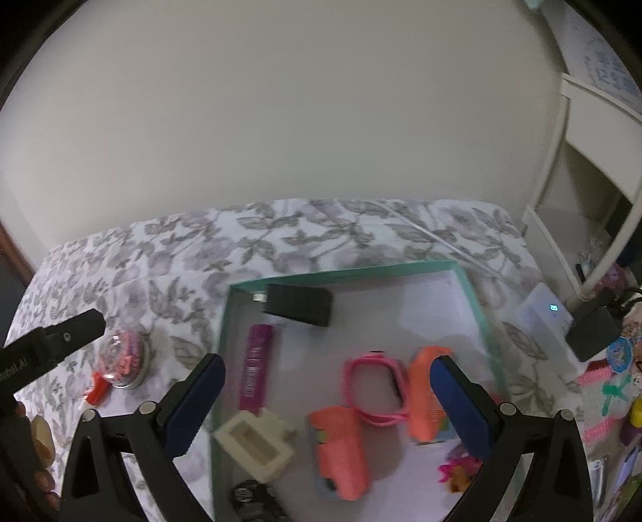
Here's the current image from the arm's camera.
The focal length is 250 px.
The straight-line distance between the green-rimmed box at pixel [475, 308] and the point at [178, 184] is 454 mm.
The straight-line distance between the point at [332, 389] and the point at [169, 351] is 171 mm.
The straight-line distance between the point at [447, 110] and the point at [420, 156] is 83 mm.
The straight-line distance between the point at [312, 194] and the point at [370, 206] is 90 mm.
The additional distance from the camera to the point at [420, 156], beyond the green-rimmed box at pixel [475, 308], is 105 mm.
The depth offset of the point at [312, 194] relative to the point at [169, 351] is 141 mm.
Comparing how far the point at [332, 389] and the point at [370, 206] are from the camera, the farther is the point at [370, 206].
Of the point at [178, 184] and the point at [447, 110], the more distant from the viewpoint is the point at [178, 184].
